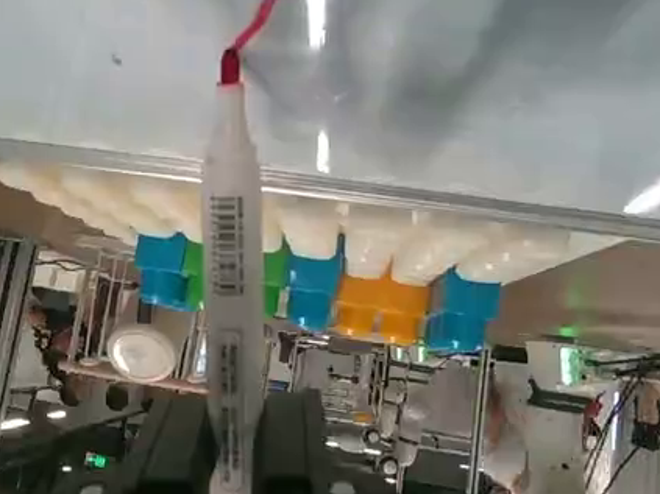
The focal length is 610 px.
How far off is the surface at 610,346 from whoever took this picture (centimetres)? The camera is 119 cm from the surface at 610,346.
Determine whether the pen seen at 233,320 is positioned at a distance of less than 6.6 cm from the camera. No.
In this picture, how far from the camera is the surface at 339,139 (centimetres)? 19 cm.
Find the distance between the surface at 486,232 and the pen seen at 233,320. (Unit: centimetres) It's about 15 cm.
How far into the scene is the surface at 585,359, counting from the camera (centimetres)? The surface at 585,359 sits about 130 cm away.
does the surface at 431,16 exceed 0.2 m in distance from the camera No.
